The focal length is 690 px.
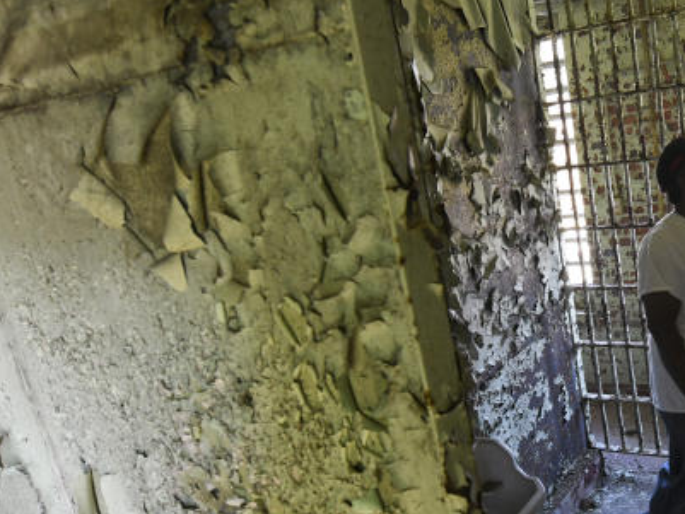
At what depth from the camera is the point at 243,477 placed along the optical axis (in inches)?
41.0

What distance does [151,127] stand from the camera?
974 millimetres

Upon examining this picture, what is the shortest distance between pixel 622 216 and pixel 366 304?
4.88 m

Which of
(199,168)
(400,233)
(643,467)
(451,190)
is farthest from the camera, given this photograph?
(643,467)

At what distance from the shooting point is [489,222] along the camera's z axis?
3005mm

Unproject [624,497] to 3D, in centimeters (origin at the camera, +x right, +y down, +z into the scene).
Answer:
(149, 129, 333)

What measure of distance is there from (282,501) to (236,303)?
293mm

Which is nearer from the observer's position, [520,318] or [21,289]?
[21,289]

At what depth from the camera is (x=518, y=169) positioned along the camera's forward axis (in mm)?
3203

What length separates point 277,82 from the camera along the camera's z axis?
840mm

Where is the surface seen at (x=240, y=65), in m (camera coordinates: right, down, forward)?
(-0.10, -0.21, 0.87)

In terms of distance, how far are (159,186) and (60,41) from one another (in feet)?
0.75

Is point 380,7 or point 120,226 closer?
point 380,7

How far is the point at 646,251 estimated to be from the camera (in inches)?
90.7

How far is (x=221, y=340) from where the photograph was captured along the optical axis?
39.0 inches

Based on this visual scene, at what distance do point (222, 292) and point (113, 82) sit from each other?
0.95 ft

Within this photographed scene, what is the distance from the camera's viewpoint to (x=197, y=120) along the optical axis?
36.5 inches

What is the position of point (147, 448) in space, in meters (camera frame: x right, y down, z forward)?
(-0.29, 0.31, 1.18)

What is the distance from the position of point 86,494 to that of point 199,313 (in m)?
0.55

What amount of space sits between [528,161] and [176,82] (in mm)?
2583

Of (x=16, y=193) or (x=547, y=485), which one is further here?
(x=547, y=485)

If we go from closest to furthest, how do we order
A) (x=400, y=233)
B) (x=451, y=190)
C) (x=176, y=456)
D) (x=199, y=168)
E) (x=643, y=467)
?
(x=400, y=233) → (x=199, y=168) → (x=176, y=456) → (x=451, y=190) → (x=643, y=467)

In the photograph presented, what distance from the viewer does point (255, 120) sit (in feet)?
2.87
